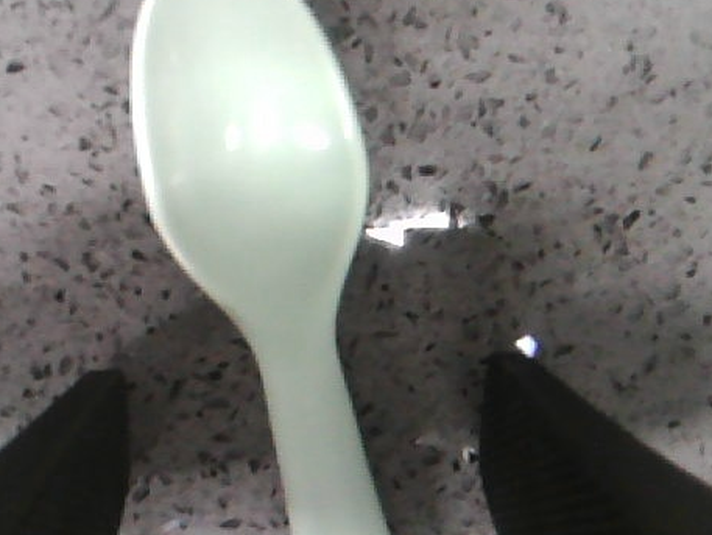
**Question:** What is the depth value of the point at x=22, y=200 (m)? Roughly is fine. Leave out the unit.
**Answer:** 0.12

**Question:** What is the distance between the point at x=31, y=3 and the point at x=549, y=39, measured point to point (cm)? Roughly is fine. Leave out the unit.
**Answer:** 8

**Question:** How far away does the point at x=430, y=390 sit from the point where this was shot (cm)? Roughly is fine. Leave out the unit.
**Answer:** 13

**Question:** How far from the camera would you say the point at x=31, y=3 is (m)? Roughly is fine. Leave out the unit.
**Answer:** 0.11

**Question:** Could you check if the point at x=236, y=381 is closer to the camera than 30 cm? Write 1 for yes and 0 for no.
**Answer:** 1

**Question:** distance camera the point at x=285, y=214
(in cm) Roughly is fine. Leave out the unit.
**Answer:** 12

